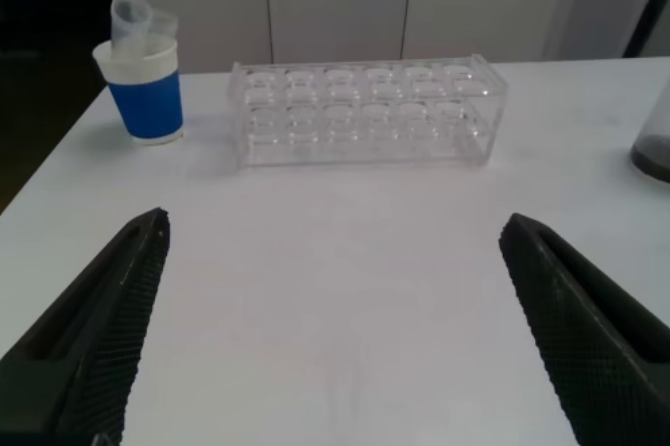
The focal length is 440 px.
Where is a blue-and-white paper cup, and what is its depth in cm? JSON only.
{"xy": [142, 80], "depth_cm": 40.3}
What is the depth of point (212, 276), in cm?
31.1
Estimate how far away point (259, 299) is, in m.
0.294
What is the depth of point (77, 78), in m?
2.596
